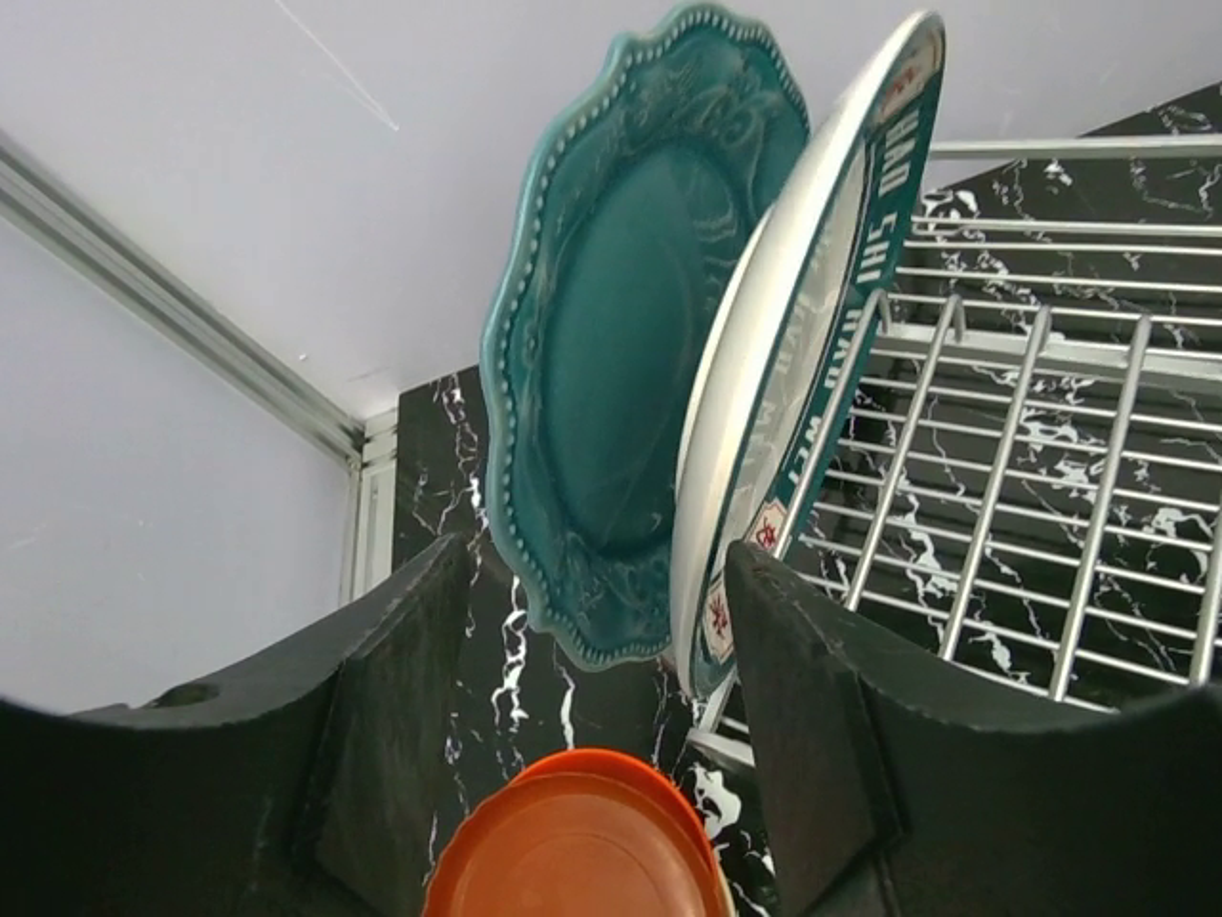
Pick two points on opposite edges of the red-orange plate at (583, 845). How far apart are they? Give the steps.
Physical size: about 14.3 cm
Opposite edges: (449, 845), (695, 845)
Size in pixels = 695 - 449 = 246 px
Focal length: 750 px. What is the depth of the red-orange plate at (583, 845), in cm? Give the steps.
Depth = focal length * physical size / size in pixels = 750 * 14.3 / 246 = 43.6 cm
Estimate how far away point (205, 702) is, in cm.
6.9
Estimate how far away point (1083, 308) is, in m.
0.501
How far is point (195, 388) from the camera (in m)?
0.585
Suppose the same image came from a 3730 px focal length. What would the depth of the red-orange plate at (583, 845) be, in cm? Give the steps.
Depth = focal length * physical size / size in pixels = 3730 * 14.3 / 246 = 216.8 cm
